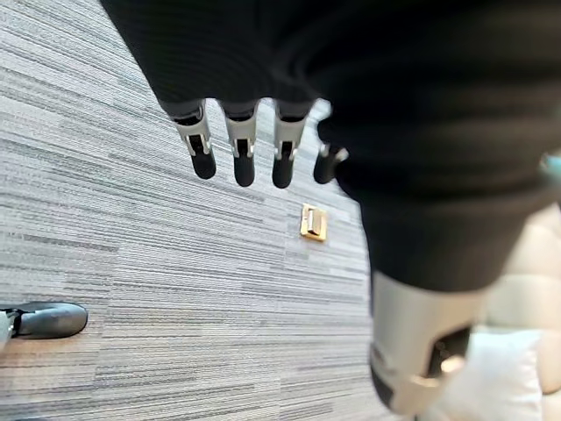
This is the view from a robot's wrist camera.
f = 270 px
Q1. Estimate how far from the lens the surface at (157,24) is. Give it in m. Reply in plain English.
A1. Maybe 0.066 m.

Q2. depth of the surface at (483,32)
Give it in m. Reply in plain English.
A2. Maybe 0.042 m.

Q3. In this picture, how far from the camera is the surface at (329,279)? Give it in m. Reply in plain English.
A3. Estimated at 0.953 m.

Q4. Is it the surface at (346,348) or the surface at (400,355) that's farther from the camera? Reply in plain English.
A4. Farther: the surface at (346,348)

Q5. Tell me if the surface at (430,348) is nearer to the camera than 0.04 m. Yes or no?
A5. no

